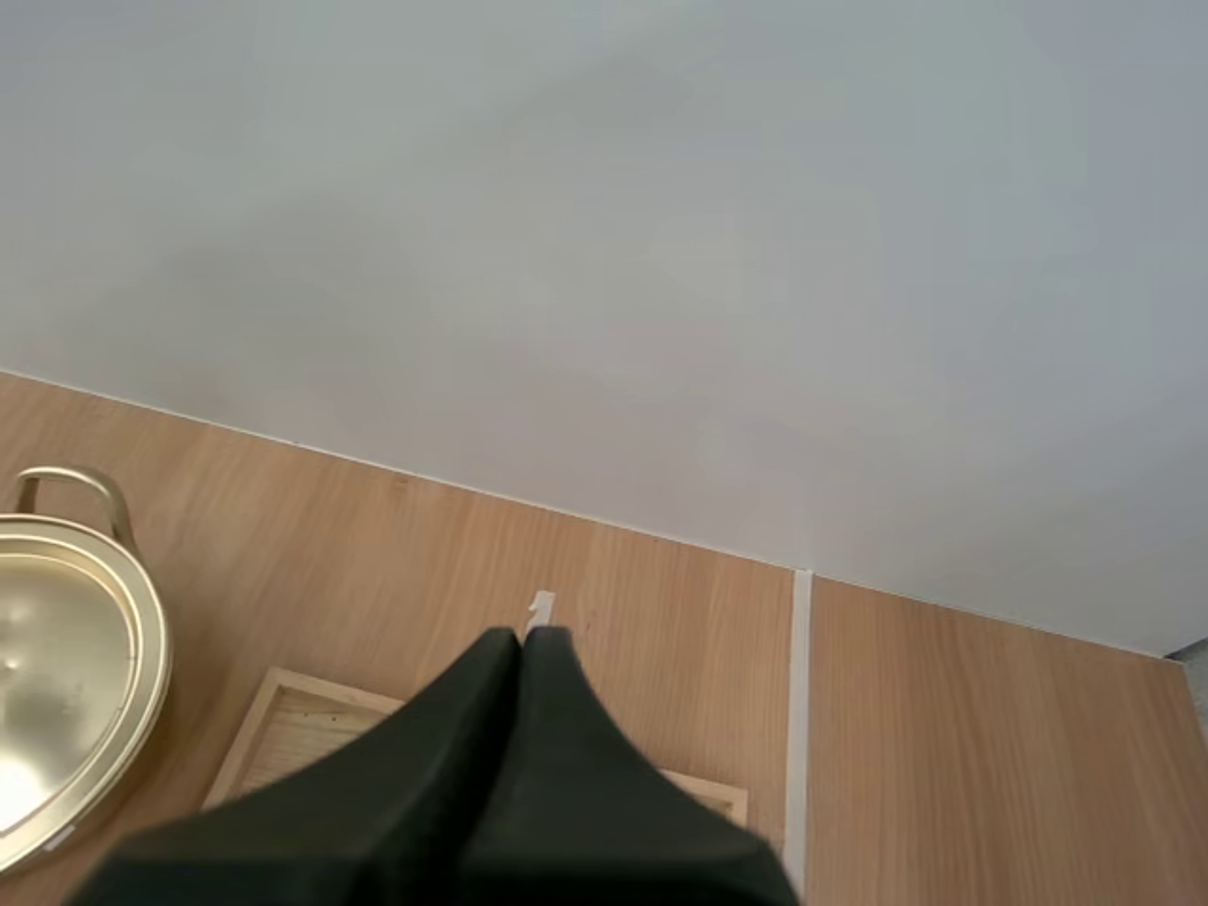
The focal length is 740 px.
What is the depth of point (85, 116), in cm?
30.5
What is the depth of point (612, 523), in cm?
49.0
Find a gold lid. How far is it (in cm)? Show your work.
Pixel: (85, 646)
Edge pixels: (84, 470), (84, 816)
Apparent size = 816 - 470 = 346 px
Actual size ≈ 15.8 cm
Depth = focal length · actual size / apparent size = 740 · 15.8 / 346 = 33.8 cm
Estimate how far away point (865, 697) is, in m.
0.448
